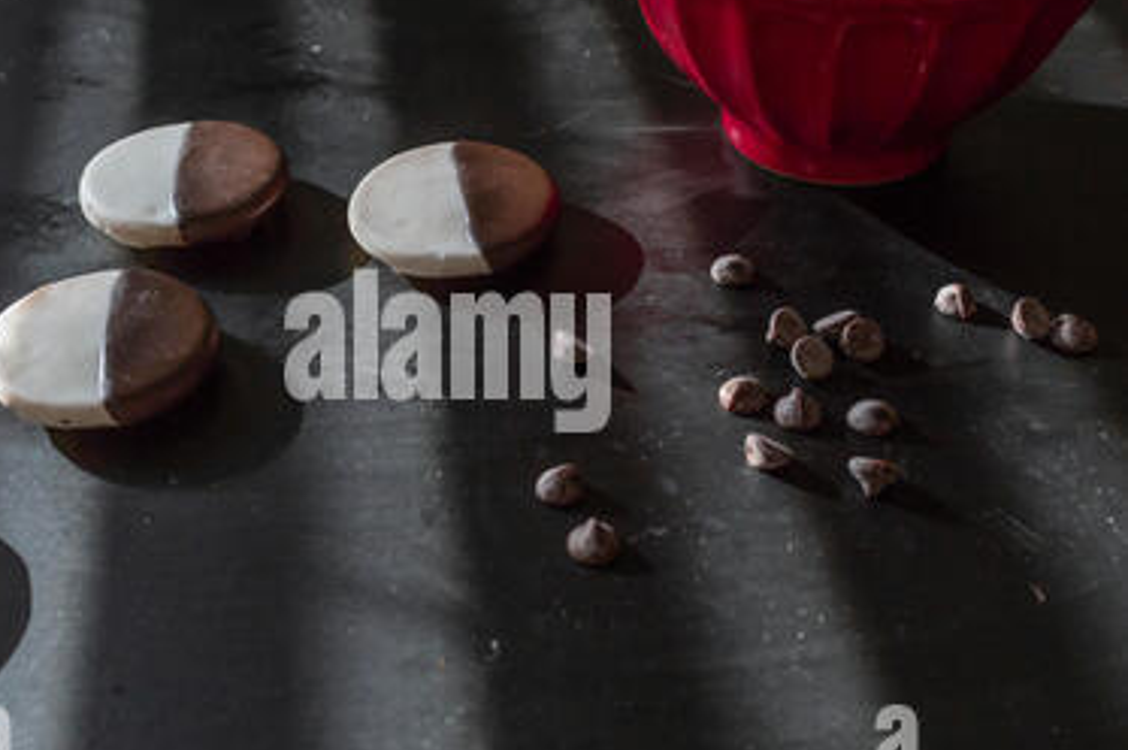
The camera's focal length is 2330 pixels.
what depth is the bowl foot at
about 661 mm
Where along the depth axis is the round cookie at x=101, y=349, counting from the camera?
about 588 mm
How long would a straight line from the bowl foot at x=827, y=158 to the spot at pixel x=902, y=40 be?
about 62 mm
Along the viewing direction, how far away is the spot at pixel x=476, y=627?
about 539 mm
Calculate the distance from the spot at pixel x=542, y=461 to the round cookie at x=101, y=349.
about 115 mm
